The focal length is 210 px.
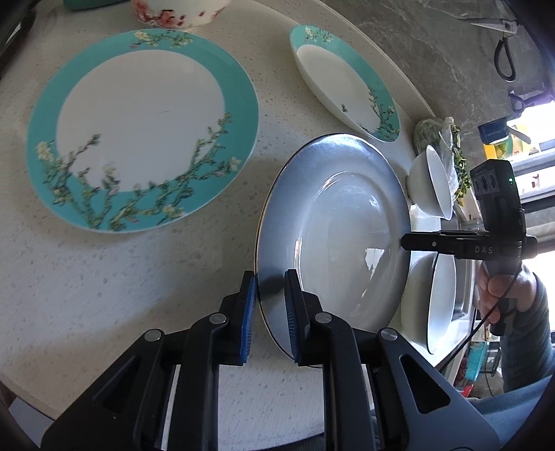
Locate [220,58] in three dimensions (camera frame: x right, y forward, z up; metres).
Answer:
(-0.053, 0.165, 0.168)

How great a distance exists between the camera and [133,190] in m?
0.128

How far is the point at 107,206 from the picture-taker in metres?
0.112

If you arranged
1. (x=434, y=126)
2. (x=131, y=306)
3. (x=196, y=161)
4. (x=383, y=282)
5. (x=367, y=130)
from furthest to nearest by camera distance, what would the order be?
(x=434, y=126) → (x=367, y=130) → (x=383, y=282) → (x=196, y=161) → (x=131, y=306)

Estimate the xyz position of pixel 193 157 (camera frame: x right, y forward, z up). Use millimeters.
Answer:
(-61, 153, 51)

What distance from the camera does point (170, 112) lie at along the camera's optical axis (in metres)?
0.147

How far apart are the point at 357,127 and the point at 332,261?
18.2 cm

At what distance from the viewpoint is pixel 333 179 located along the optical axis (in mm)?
150

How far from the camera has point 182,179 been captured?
0.142m

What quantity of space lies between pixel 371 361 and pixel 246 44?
12.47 inches

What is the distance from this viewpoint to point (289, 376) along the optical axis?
17.0 cm

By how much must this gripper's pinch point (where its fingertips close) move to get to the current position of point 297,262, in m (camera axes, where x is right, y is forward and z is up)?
(0.017, 0.011, 0.008)

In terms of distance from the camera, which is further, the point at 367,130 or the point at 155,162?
the point at 367,130

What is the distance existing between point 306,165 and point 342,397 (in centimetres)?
12.2

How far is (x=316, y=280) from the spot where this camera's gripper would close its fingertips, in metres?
0.046

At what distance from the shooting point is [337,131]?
0.820 ft

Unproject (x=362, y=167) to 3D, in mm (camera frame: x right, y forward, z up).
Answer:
(75, 163, 47)

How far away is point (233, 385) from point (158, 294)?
10.1cm

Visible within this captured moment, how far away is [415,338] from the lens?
0.695ft

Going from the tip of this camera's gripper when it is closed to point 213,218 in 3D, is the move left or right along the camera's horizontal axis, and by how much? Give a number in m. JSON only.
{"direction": "left", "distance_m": 0.044}

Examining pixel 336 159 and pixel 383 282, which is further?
pixel 383 282

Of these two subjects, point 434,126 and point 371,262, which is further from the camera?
point 434,126

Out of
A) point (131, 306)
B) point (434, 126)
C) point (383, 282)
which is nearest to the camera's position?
point (131, 306)

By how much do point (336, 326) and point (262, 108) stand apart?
20.1 centimetres

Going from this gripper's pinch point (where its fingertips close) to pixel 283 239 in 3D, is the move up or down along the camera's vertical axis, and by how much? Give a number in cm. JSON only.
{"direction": "up", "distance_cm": 2.5}

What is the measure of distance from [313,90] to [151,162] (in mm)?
205

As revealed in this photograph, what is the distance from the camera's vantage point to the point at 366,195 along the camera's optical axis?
0.582 feet
